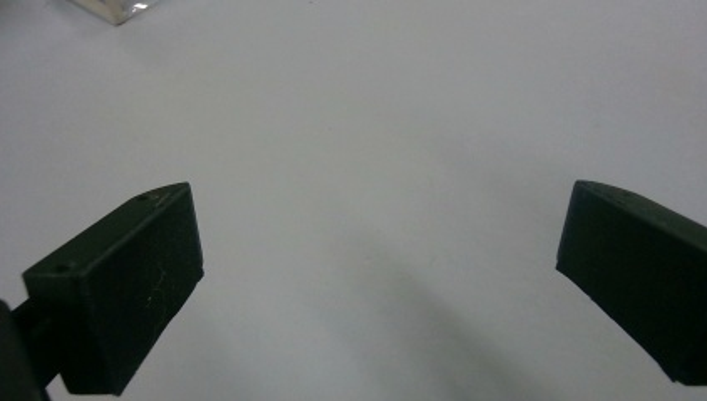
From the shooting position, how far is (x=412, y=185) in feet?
0.622

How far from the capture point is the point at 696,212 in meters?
0.160

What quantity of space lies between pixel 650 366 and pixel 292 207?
0.163 m

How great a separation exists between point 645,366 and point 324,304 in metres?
0.123

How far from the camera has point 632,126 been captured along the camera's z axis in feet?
0.628

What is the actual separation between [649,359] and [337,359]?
0.115 m

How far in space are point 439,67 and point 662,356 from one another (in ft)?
0.683

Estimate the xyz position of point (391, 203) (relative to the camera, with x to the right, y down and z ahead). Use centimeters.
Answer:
(1.9, 0.2, 18.5)

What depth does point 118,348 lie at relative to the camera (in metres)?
0.061

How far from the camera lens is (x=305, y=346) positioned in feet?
0.496

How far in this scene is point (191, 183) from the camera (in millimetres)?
212

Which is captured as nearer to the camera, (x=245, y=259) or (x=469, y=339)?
(x=469, y=339)

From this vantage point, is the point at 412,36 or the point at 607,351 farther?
the point at 412,36

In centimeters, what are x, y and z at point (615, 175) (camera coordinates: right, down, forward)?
(12.8, -1.2, 17.7)

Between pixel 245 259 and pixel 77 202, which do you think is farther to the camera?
pixel 77 202

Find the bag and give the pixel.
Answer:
(111,7)

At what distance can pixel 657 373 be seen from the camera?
0.129m

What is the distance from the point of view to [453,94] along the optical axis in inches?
8.82
